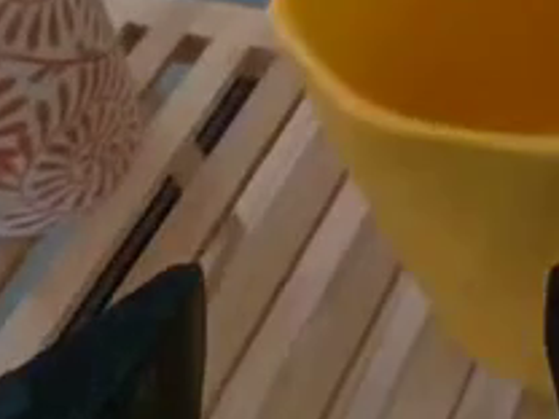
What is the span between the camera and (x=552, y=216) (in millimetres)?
112

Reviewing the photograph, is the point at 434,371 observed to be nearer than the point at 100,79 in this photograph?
Yes

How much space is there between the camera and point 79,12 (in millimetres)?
221

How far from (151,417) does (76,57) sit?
0.157 meters

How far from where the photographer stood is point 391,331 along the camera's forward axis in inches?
8.10

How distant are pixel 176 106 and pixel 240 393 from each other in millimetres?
102

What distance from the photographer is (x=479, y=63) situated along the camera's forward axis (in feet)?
0.546

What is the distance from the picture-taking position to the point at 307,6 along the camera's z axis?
0.439 ft

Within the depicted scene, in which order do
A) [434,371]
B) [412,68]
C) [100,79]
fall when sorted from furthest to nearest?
[100,79]
[434,371]
[412,68]

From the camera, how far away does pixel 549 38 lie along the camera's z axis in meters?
0.167

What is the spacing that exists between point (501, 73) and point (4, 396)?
0.408ft

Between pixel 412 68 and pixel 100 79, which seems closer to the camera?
pixel 412 68

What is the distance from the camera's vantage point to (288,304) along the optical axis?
21.9 centimetres

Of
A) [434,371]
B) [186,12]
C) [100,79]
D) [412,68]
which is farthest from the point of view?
[186,12]

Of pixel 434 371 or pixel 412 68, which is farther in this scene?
pixel 434 371

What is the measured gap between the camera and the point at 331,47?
0.139m

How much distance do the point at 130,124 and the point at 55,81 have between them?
0.132 feet

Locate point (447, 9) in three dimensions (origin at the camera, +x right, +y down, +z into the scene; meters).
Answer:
(0.031, -0.037, 0.159)

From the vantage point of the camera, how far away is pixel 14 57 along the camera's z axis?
0.673 ft

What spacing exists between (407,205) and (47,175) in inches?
5.35

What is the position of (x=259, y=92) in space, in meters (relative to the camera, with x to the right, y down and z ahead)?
(-0.006, -0.036, 0.266)

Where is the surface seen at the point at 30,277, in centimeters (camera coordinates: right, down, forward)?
(-7.1, 1.9, 25.3)

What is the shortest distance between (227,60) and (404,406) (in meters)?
0.131
